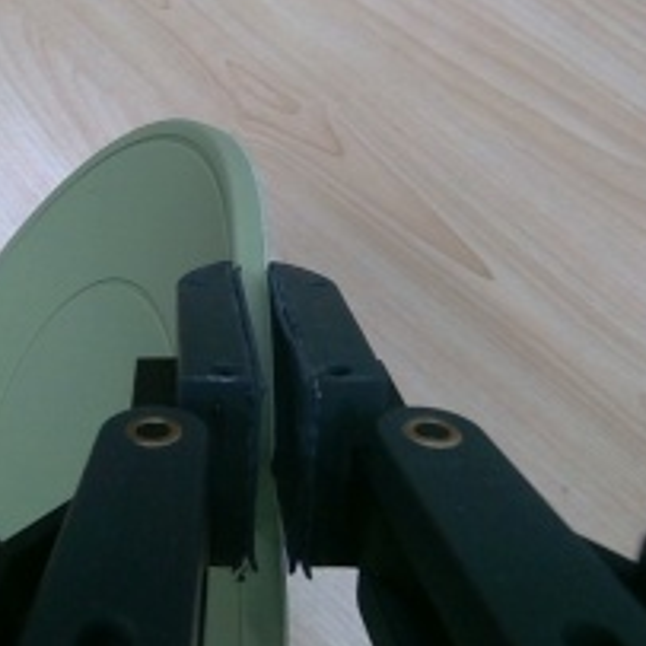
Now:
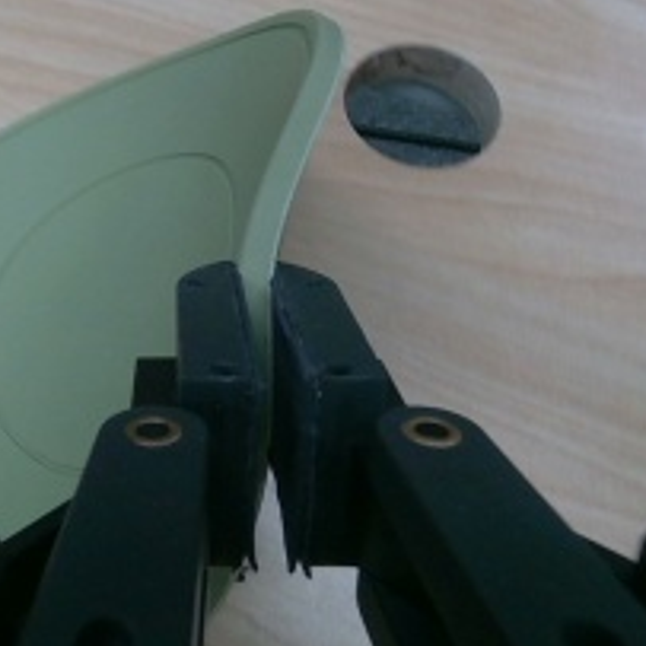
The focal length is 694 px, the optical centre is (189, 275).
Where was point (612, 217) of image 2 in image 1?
out of view
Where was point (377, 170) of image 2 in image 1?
out of view
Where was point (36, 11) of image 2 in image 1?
[478, 29]
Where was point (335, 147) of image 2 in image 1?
out of view
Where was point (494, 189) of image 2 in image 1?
out of view
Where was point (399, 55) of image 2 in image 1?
out of view
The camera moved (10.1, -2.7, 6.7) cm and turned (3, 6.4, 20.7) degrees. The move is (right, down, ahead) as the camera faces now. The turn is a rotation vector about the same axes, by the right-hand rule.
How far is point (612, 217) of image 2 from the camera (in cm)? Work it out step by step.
Same point in image 1: out of view, so can't triangulate
Depth by eye ≈ 20.4 cm
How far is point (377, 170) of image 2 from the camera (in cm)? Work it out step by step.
Same point in image 1: out of view, so can't triangulate
Depth by eye ≈ 21.2 cm
